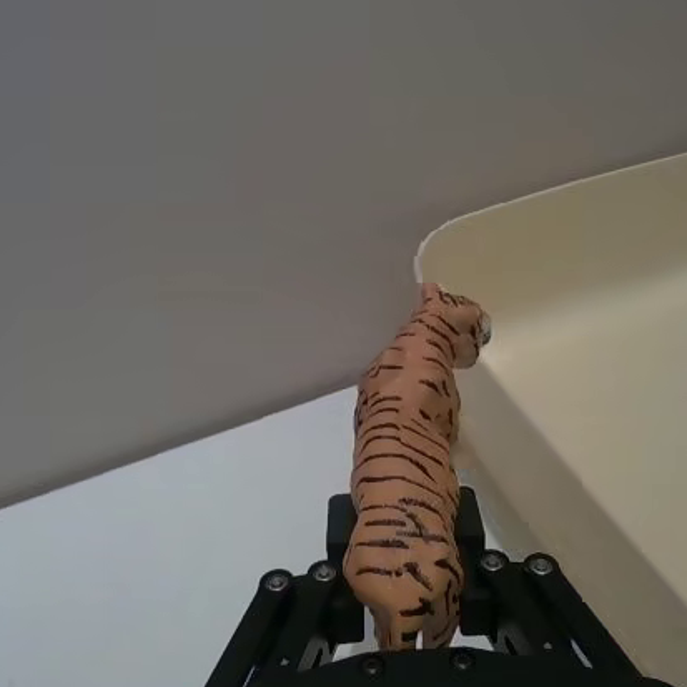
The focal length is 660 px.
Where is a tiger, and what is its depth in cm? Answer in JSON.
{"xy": [405, 573], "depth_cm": 13.9}
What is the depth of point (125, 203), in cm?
24.4
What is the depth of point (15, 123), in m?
0.212
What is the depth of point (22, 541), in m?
0.267
